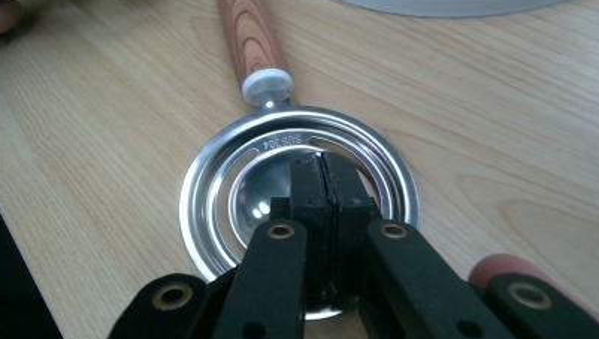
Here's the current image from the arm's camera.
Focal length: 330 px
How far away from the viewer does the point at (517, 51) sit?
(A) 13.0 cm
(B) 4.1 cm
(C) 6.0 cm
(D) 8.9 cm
A
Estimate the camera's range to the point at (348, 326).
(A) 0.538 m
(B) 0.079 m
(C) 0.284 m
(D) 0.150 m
B
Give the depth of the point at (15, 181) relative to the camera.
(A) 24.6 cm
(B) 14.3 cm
B
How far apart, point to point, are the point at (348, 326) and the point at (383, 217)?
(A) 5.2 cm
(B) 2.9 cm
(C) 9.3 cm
B
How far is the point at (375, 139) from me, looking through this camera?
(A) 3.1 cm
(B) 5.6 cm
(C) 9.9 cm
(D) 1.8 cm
C
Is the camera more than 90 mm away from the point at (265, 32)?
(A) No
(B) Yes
B
